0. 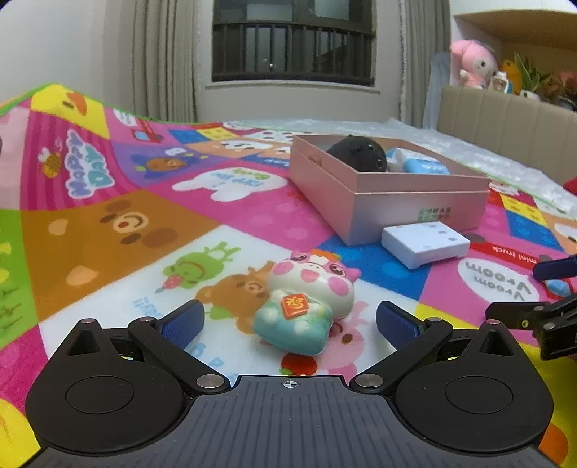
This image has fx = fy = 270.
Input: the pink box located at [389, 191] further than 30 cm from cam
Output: No.
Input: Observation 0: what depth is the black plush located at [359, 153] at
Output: 28.4 cm.
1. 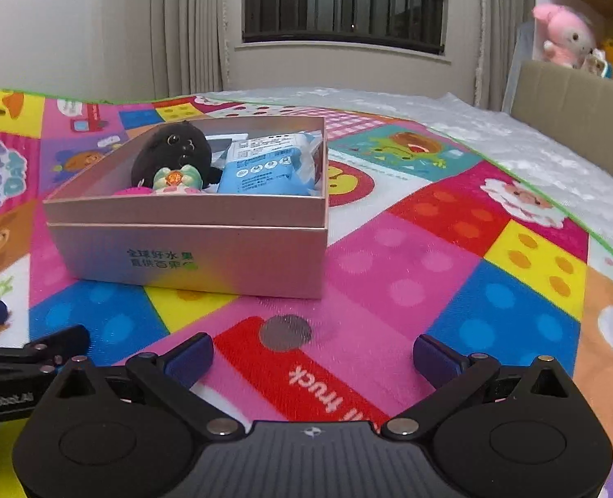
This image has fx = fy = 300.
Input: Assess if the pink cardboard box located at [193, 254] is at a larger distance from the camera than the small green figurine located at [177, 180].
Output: No.
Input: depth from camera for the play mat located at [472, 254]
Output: 21.3 cm.
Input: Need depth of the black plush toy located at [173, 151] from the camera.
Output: 22.0 cm.
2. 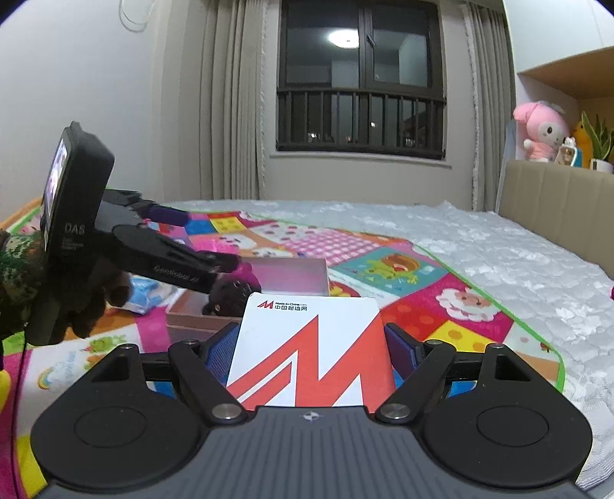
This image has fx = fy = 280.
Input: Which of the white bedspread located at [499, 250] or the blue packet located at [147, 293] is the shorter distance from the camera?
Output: The blue packet.
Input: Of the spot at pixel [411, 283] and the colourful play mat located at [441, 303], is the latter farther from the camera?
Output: No.
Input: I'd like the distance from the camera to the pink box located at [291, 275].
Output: 48.4 cm.
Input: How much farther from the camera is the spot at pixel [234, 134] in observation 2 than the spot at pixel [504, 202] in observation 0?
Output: 166.3 cm.
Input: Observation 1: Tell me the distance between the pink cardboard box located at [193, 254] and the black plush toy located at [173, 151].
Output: 10.7 cm.
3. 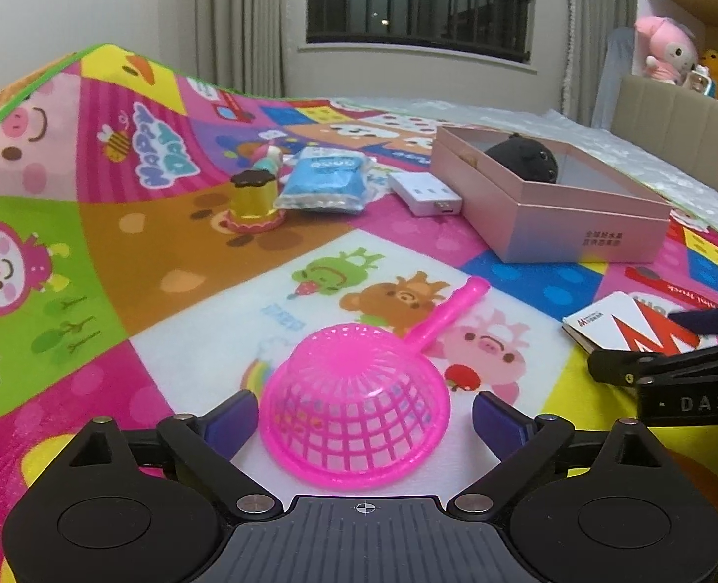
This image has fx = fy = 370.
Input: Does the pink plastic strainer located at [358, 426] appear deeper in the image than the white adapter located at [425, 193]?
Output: No.
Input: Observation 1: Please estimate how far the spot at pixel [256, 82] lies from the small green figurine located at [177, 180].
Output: 197.9 cm.
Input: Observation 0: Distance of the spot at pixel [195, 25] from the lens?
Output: 147.4 cm.
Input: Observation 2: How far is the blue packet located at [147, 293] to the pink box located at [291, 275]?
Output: 24.6 cm.
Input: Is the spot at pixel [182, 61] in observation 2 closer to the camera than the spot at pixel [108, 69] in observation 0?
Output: No.
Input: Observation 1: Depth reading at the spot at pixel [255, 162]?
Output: 21.3 cm.
